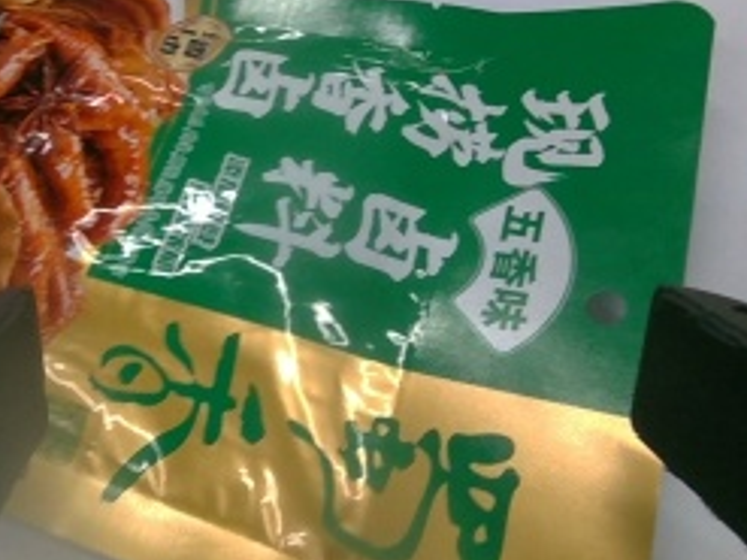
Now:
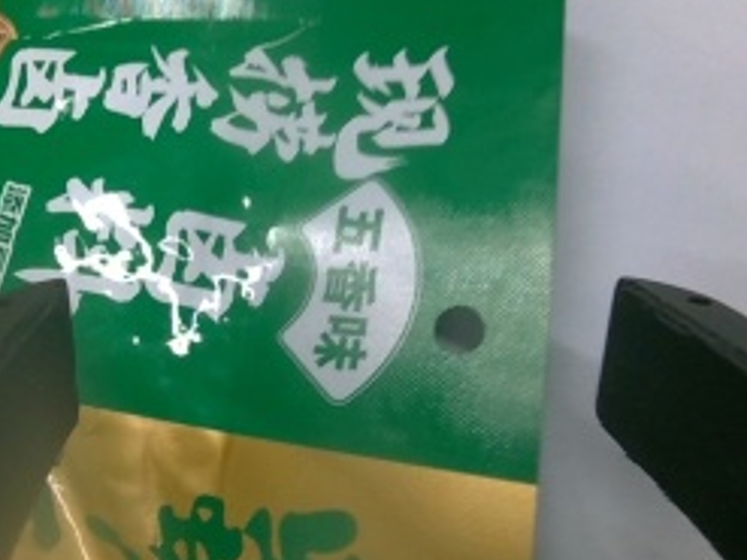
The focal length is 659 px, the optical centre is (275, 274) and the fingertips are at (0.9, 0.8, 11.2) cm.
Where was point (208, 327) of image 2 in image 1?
[392, 286]
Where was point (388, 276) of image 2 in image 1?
[547, 263]
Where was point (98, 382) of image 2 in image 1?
[301, 319]
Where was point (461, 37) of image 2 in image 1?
[616, 87]
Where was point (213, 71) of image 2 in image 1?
[404, 87]
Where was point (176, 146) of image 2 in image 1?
[373, 143]
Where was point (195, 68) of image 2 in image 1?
[389, 83]
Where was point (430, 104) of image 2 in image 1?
[588, 135]
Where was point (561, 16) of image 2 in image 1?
[704, 80]
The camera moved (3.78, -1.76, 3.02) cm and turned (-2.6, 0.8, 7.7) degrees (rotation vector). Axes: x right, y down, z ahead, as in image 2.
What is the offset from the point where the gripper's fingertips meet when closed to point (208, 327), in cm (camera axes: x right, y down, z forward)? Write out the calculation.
In image 1: (392, 286)
Lens distortion: small
With the camera's turn undone = (392, 286) rotated by (2.6, -0.8, -7.7) degrees = (381, 241)
Disparity in x = 381 - 208 = 173 px
Pixels from centre = 381 - 275 = 106 px
Depth = (focal length * move right - pixels from centre * move ahead) / disparity = (659 * 3.78 - 106 * 3.02) / 173 = (2491.02 - 320.12) / 173 = 2170.9 / 173 = 12.5 cm
Right of the camera = (x - centre x) * depth / focal length = (208 - 275) * 12.5 / 659 = -1.3 cm
Down from the camera = (y - centre y) * depth / focal length = (327 - 274) * 12.5 / 659 = 1.0 cm
From the fingertips = (right, down, depth) - fingertips = (-1.3, 1.0, 12.5) - (0.9, 0.8, 11.2) = (-2.2, 0.2, 1.3) cm
Between the fingers? maybe
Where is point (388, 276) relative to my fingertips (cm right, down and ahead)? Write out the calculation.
In image 1: (547, 263)
Lens distortion: small
With the camera's turn undone = (547, 263) rotated by (2.6, -0.8, -7.7) degrees = (531, 198)
Disparity in x = 531 - 388 = 143 px
Pixels from centre = 531 - 275 = 256 px
Depth = (focal length * move right - pixels from centre * move ahead) / disparity = (659 * 3.78 - 256 * 3.02) / 143 = (2491.02 - 773.12) / 143 = 1717.9 / 143 = 12.0 cm
Right of the camera = (x - centre x) * depth / focal length = (388 - 275) * 12.0 / 659 = 2.1 cm
Down from the camera = (y - centre y) * depth / focal length = (276 - 274) * 12.0 / 659 = 0.0 cm
From the fingertips = (right, down, depth) - fingertips = (2.1, 0.0, 12.0) - (0.9, 0.8, 11.2) = (1.2, -0.8, 0.8) cm
Between the fingers? maybe
